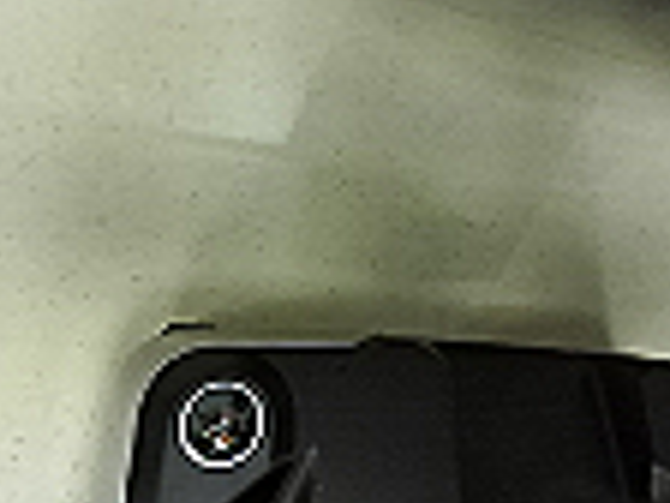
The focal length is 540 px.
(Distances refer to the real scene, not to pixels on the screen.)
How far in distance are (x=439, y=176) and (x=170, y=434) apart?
0.56m

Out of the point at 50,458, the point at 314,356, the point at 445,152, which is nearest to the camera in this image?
the point at 314,356

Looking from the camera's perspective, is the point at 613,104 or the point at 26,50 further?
the point at 613,104

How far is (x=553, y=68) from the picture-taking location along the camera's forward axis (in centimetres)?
91.6

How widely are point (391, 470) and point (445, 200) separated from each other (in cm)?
48.3

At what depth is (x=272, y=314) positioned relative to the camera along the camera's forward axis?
2.259 ft

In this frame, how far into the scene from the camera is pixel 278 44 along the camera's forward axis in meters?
0.79

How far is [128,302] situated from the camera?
0.65m

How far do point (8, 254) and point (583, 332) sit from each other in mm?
771

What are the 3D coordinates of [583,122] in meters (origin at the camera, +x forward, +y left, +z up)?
(0.909, -0.435, 0.226)

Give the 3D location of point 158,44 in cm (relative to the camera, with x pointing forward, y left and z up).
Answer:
(74.0, 22.9, 27.2)

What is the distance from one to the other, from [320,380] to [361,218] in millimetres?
383

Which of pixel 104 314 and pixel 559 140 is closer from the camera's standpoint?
pixel 104 314

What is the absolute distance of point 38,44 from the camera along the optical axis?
0.70 meters

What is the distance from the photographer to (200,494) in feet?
1.17

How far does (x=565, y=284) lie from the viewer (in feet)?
2.70

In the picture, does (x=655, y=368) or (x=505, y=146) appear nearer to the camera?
(x=655, y=368)

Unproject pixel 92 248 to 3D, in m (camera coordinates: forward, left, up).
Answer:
(0.659, 0.276, 0.004)

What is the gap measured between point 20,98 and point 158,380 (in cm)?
48.1

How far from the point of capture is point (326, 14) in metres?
0.82

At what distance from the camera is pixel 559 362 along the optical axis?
51.1 centimetres

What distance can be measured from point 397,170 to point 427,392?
0.43 meters

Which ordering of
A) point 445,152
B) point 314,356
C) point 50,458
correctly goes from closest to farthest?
point 314,356
point 50,458
point 445,152
